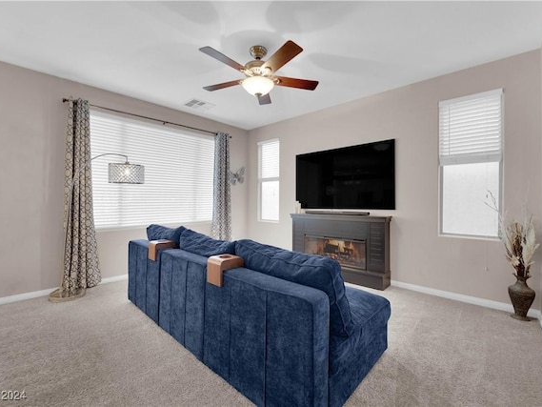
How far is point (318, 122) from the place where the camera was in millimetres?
4653

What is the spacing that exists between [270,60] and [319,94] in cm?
187

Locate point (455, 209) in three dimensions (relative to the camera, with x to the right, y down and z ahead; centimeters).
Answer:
(231, 7, 330)

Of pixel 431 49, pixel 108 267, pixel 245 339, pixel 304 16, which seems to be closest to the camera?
pixel 245 339

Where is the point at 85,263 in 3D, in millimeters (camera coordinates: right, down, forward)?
(-2436, 788, 3584)

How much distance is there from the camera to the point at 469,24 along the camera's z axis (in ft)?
7.77

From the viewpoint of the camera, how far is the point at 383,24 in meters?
2.39

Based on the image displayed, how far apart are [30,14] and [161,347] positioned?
305 cm

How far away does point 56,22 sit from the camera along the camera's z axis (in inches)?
96.8

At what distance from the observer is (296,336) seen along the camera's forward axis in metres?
1.31

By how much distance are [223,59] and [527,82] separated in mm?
3197

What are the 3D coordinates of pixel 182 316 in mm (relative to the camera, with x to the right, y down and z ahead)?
(-701, 900, 2147)

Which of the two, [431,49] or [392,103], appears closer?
[431,49]

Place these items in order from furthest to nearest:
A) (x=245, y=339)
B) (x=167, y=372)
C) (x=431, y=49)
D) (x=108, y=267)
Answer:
1. (x=108, y=267)
2. (x=431, y=49)
3. (x=167, y=372)
4. (x=245, y=339)

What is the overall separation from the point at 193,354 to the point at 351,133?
12.0 ft

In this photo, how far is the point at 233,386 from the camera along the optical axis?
169 centimetres

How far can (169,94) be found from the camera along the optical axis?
4.03 metres

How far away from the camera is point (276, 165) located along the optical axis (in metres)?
5.44

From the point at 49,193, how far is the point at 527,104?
5.68 metres

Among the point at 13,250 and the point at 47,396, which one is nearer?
the point at 47,396

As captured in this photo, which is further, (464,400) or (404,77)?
(404,77)

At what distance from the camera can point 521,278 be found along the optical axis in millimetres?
2619

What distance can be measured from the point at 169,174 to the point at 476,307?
4.74 metres
